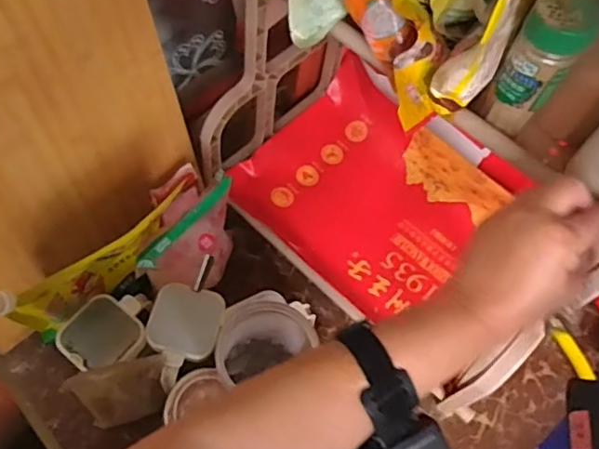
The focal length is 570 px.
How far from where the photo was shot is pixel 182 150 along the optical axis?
2.210 ft

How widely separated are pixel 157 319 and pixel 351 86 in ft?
1.38

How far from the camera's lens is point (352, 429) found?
370 millimetres

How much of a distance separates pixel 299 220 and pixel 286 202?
1.22 inches

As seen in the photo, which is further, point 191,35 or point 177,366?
point 191,35

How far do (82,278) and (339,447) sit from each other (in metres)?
0.36

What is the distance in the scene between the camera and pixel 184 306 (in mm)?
608

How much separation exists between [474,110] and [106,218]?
16.27 inches

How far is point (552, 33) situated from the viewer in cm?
39.6

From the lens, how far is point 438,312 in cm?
39.1

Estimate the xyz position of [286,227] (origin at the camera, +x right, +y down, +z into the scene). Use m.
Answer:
(-0.020, 0.003, 0.744)

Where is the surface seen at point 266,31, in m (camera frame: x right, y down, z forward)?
(-0.036, -0.202, 0.594)

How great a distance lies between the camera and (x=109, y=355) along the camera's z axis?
570 millimetres

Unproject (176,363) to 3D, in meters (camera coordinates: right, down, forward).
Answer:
(-0.128, 0.142, 0.584)

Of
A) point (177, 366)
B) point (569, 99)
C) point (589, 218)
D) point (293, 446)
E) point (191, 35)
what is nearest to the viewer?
point (293, 446)

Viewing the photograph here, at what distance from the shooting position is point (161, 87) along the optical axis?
612mm

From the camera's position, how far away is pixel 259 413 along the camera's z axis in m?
0.35

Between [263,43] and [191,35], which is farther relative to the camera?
[191,35]

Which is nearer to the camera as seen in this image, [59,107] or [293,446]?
[293,446]

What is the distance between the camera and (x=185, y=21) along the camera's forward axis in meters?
0.70

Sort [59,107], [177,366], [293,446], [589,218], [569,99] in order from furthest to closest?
[177,366] → [59,107] → [569,99] → [589,218] → [293,446]

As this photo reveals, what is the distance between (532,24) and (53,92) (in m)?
0.40

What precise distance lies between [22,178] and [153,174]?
0.512 feet
